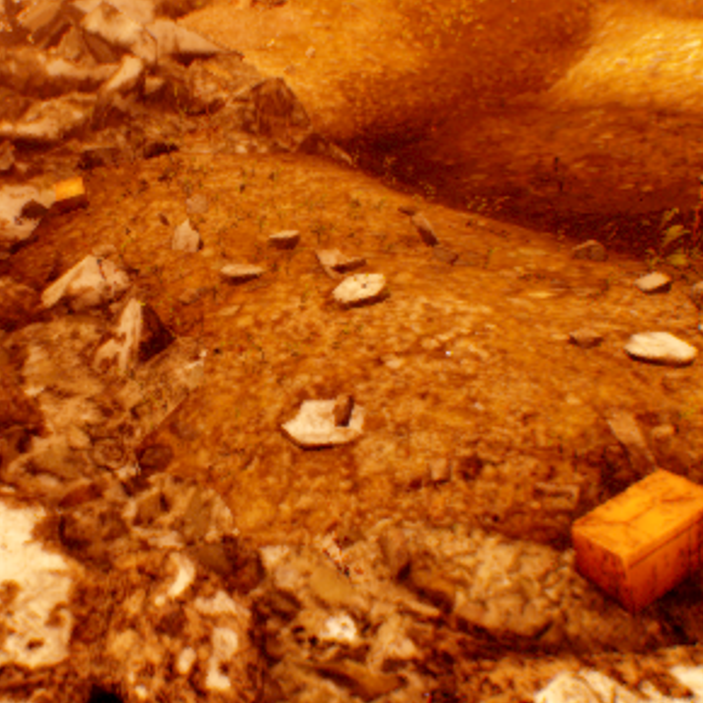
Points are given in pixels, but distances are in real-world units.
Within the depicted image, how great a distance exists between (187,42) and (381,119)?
401cm

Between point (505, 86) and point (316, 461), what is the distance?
13.6 metres

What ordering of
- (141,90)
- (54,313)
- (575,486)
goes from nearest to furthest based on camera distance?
(575,486), (54,313), (141,90)

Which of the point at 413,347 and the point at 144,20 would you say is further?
the point at 144,20

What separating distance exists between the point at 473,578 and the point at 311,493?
1234 mm

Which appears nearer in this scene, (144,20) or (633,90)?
(144,20)

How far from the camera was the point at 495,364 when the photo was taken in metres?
6.15

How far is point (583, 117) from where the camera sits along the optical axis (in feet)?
48.3

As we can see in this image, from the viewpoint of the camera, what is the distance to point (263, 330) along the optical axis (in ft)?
22.4

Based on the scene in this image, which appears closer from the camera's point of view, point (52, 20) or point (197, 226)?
point (197, 226)

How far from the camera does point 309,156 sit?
11.5 meters

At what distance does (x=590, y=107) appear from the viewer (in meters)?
15.1

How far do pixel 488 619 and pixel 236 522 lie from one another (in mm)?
1756

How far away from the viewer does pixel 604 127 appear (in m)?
14.1

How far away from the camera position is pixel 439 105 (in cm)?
1564

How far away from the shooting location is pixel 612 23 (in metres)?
18.3

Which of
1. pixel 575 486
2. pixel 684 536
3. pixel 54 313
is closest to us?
pixel 684 536

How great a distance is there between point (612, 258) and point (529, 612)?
4.95 m

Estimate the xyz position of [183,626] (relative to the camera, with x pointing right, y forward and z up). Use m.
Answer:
(-0.95, 4.27, -1.51)

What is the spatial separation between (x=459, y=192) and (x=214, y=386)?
22.9ft

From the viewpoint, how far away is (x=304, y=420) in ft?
19.1

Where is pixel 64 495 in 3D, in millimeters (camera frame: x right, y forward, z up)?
(-2132, 5503, -1062)

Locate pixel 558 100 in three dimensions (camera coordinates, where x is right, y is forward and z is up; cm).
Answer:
(395, 1614, 503)
